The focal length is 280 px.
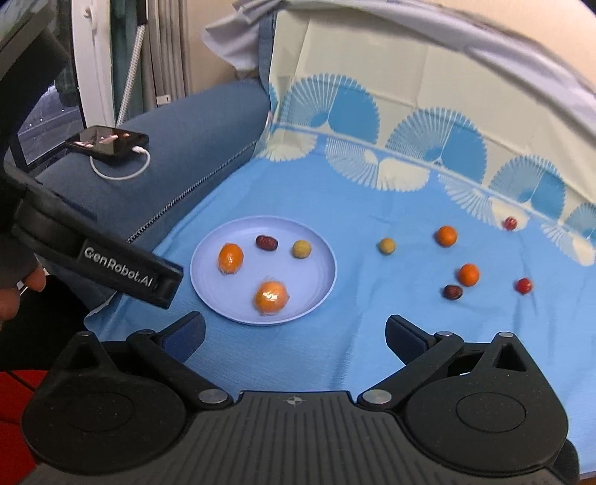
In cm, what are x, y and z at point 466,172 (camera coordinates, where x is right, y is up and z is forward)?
(44.3, 20.4, 61.0)

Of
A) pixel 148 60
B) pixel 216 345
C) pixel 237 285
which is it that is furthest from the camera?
pixel 148 60

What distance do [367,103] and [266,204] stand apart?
37.8 centimetres

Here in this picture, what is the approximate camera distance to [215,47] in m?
0.625

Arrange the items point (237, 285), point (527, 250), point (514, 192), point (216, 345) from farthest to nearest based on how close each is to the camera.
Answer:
point (514, 192) → point (527, 250) → point (237, 285) → point (216, 345)

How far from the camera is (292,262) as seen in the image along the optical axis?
40.5 centimetres

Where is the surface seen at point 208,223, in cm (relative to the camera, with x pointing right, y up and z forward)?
(-15.0, 4.6, 45.9)

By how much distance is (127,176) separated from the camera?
0.297 meters

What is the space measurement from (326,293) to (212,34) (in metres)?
0.758

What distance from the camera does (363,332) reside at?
1.077 feet

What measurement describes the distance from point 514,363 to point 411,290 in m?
0.333

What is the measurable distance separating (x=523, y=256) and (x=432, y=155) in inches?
13.39

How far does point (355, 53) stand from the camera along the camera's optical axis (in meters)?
0.558

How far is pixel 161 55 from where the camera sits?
667 millimetres

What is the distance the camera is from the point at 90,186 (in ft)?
0.946

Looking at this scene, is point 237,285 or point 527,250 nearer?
point 237,285

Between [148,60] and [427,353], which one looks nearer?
[427,353]

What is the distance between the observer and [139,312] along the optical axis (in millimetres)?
318

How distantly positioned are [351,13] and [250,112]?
0.376m

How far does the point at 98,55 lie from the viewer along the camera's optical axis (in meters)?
0.658

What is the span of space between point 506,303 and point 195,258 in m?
0.495

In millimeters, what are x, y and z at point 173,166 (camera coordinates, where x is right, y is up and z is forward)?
(-202, 136, 412)
